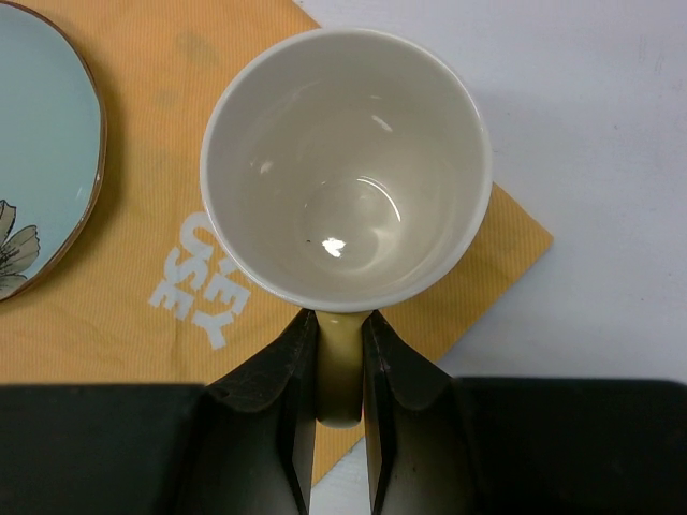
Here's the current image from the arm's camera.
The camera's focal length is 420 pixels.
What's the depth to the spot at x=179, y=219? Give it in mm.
About 252 mm
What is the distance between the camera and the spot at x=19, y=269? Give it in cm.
About 25.1 cm
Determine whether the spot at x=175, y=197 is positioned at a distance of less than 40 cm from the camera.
Yes
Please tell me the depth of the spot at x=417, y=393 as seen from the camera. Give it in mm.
About 74 mm
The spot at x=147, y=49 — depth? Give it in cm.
About 26.7 cm
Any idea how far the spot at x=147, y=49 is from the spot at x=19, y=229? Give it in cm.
About 13.7 cm
